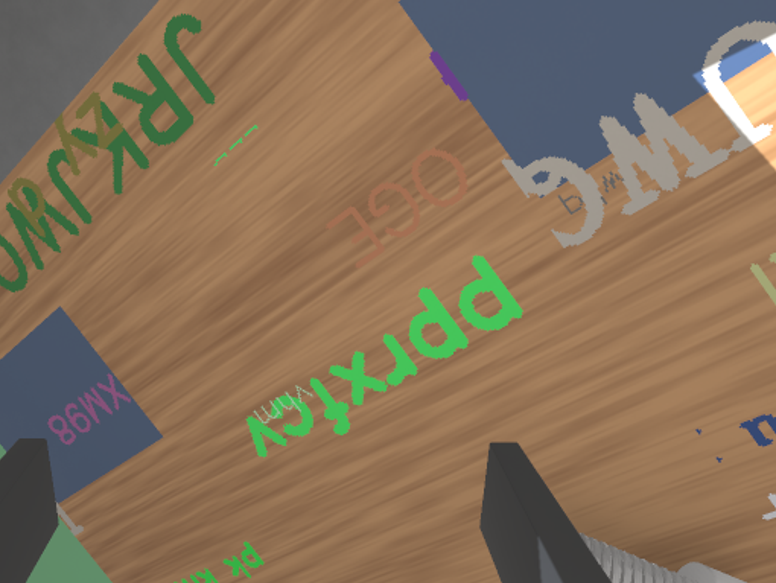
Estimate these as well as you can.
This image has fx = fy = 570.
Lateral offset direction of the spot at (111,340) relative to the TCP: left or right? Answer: Hmm, left.
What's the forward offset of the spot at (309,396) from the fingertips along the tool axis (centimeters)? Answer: I'd say 5.8 cm.
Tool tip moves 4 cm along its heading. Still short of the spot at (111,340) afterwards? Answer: Yes.
